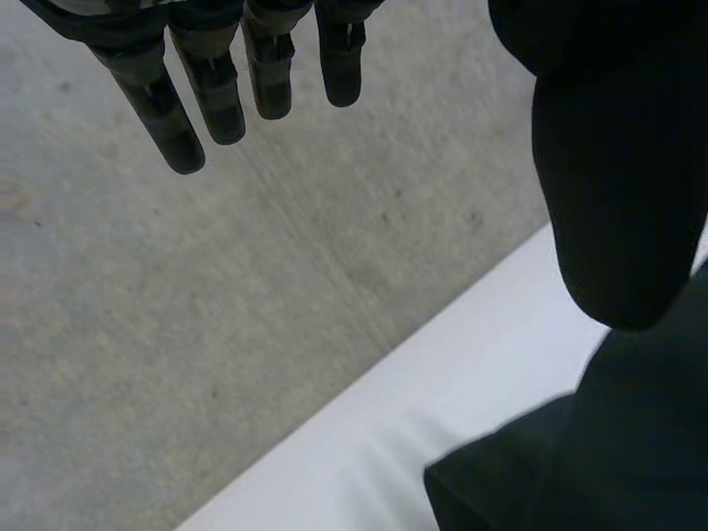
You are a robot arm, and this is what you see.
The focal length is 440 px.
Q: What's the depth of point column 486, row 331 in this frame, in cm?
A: 45.7 cm
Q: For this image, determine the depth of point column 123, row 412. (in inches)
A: 19.7 in
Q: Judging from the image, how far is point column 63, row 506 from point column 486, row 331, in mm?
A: 506 mm
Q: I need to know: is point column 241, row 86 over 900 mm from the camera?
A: No
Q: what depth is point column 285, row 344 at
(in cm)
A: 55.2 cm
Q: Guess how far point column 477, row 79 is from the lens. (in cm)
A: 63.7 cm
